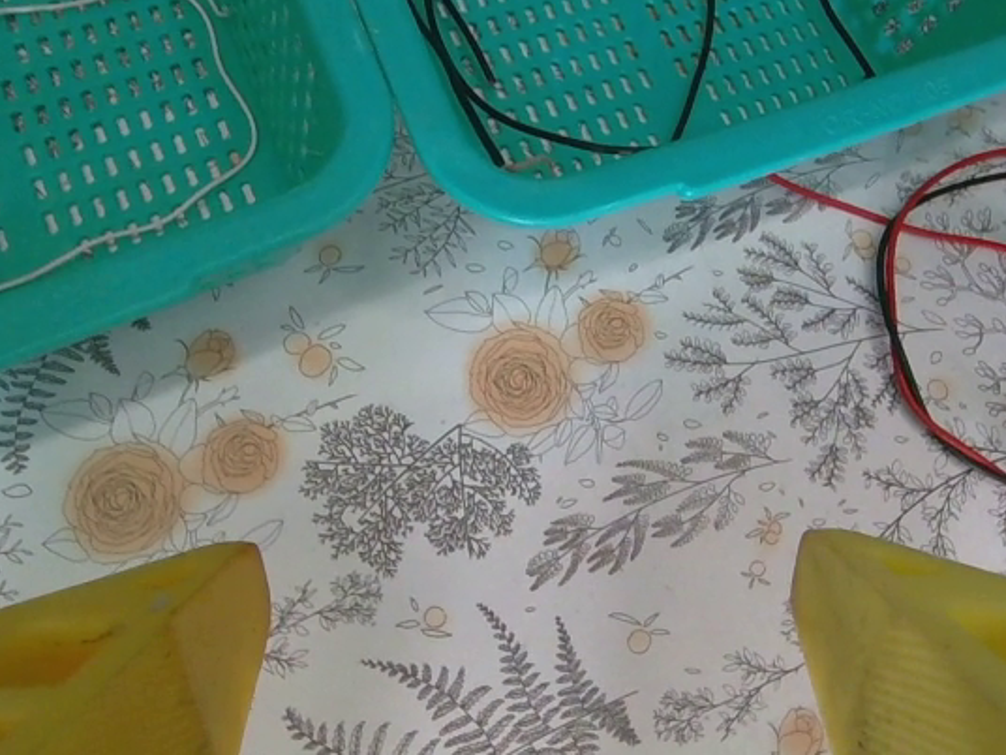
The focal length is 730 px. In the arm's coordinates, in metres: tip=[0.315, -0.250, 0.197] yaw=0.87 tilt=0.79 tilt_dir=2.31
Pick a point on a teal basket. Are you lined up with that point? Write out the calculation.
Teal basket: pixel (74, 124)
Spot straight below the gripper: (464, 563)
Gap right in the picture ≈ -0.158 m
Gap up in the picture ≈ 0.165 m
Picture right, in the arm's axes = (cos(yaw), sin(yaw)) = (cos(0.87), sin(0.87)) = (0.645, 0.764)
Picture up, in the arm's axes = (-sin(yaw), cos(yaw)) = (-0.764, 0.645)
Move = gap right · picture right + gap up · picture up = -0.158 · (0.645, 0.764) + 0.165 · (-0.764, 0.645) = (-0.228, -0.014) m
New position = tip + move = (0.315, -0.250) + (-0.228, -0.014) = (0.087, -0.264) m
Distance to move = √((-0.228)² + (-0.014)²) = 0.228 m
Lined up (within 0.02 m)? 0.228 ≥ 0.02, so no
